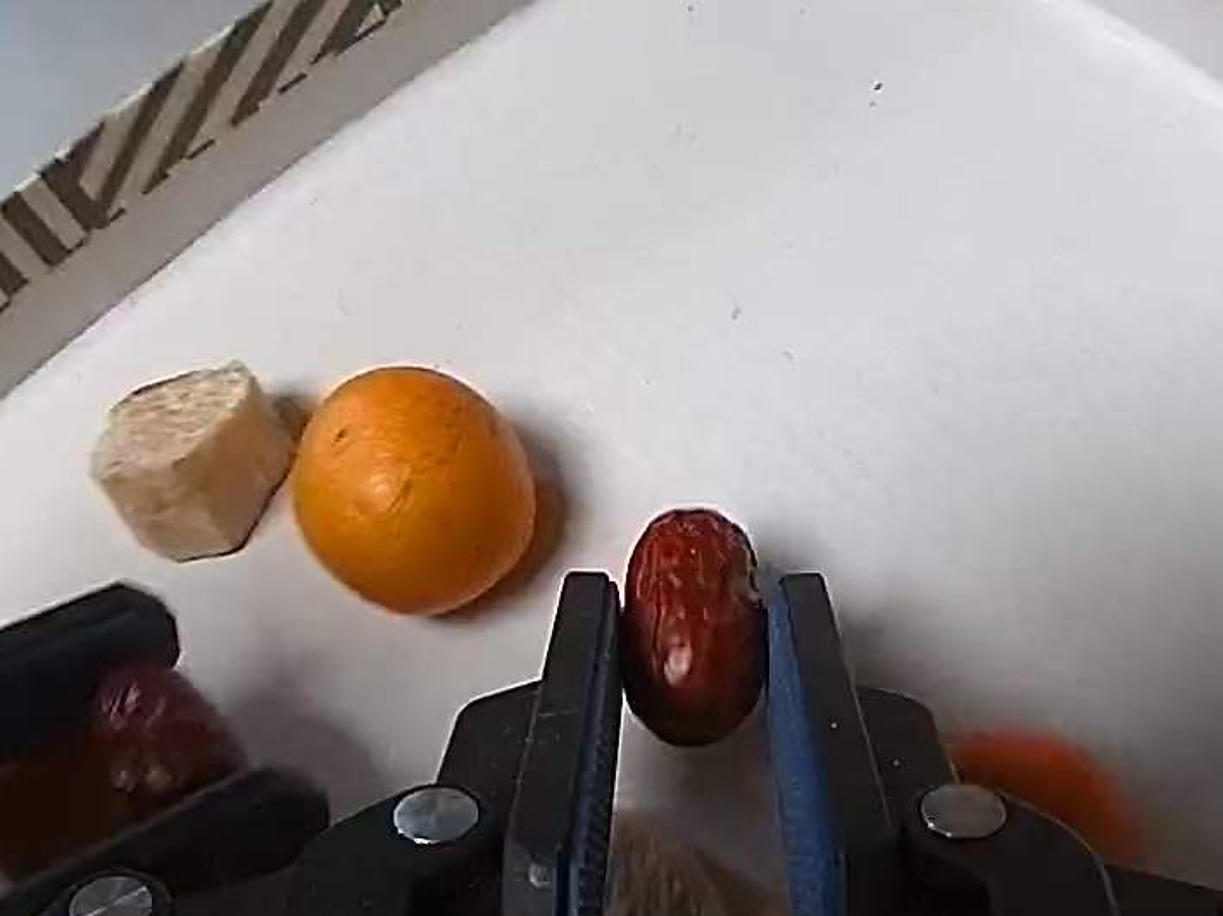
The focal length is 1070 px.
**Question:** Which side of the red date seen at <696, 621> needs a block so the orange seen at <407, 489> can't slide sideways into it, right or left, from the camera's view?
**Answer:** left

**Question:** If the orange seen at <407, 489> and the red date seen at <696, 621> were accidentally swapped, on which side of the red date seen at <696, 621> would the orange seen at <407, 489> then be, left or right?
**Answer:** right

